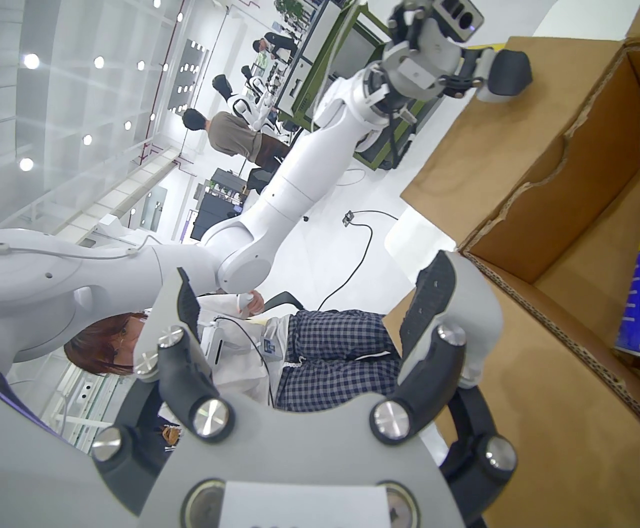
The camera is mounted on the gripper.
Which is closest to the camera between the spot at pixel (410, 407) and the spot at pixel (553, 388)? the spot at pixel (410, 407)
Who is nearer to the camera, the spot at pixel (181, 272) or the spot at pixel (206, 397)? the spot at pixel (206, 397)
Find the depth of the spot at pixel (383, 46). about 1309 millimetres
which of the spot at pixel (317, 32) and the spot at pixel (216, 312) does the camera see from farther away the spot at pixel (317, 32)
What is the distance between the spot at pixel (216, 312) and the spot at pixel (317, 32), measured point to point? about 1673 millimetres
